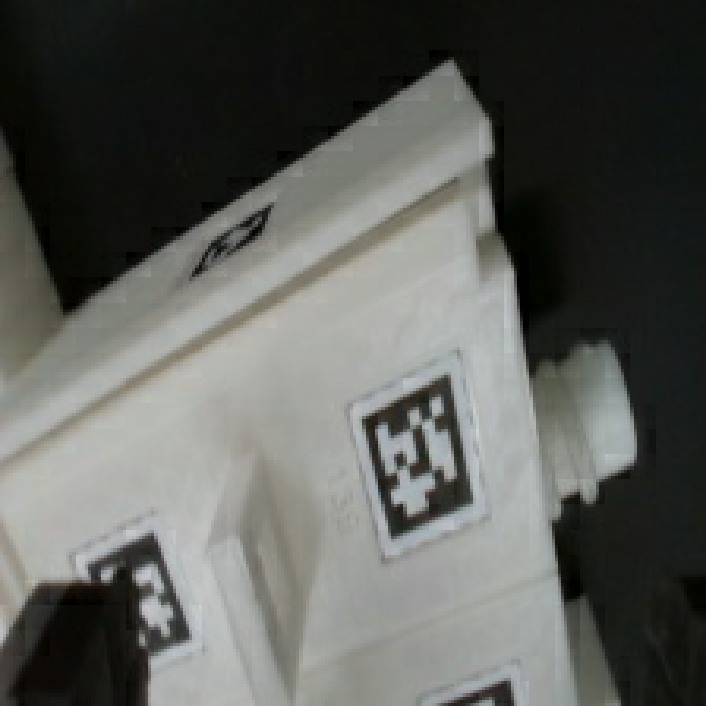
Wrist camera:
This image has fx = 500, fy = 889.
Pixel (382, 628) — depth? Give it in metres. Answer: 0.123 metres.
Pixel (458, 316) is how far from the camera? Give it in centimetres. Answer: 10.1 centimetres.
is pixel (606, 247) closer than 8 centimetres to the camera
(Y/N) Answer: N.
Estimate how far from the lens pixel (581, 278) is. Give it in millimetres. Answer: 158 millimetres.
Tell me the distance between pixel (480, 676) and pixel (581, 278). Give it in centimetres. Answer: 7.9 centimetres.
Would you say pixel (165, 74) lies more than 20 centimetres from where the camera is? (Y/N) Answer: N.
